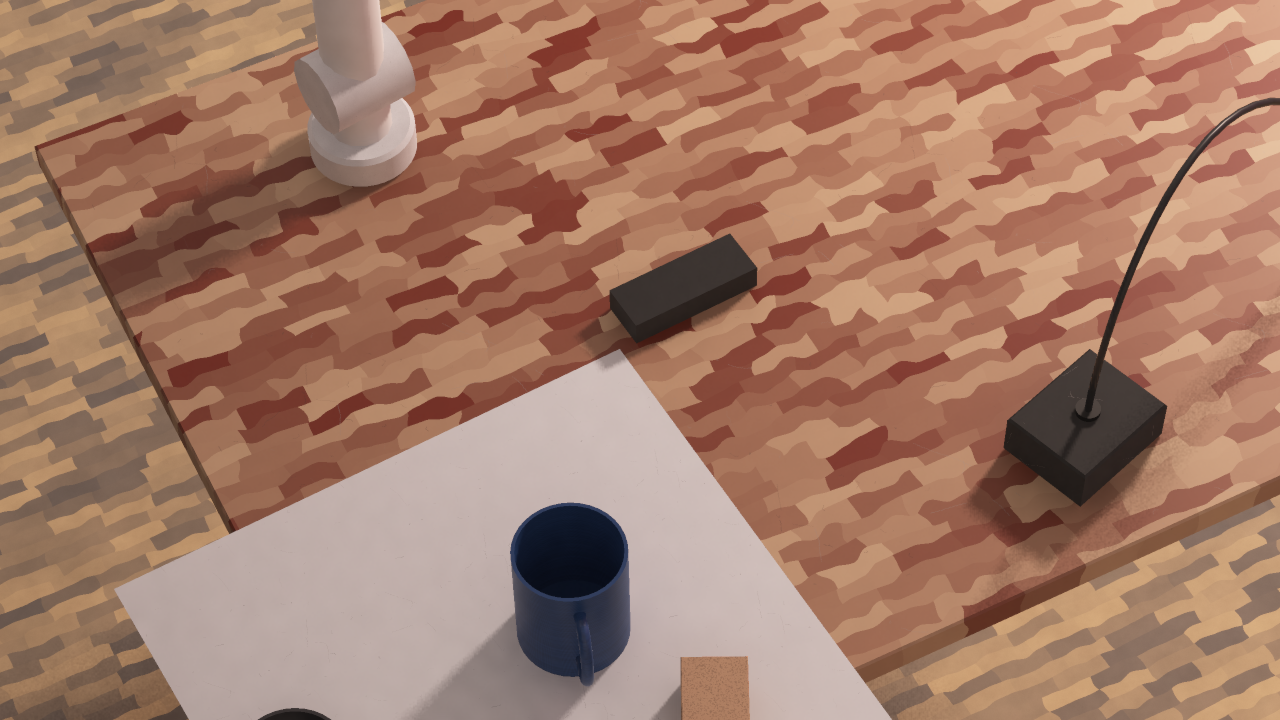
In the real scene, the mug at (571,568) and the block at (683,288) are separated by 0.3 meters, point to point.
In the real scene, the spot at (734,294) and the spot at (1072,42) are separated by 0.4 meters, point to point.
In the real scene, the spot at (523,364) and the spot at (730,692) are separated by 0.4 meters, point to point.
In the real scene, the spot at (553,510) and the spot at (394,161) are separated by 0.5 meters, point to point.
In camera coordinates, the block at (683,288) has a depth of 2.6 meters.
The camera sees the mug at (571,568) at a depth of 2.5 meters.
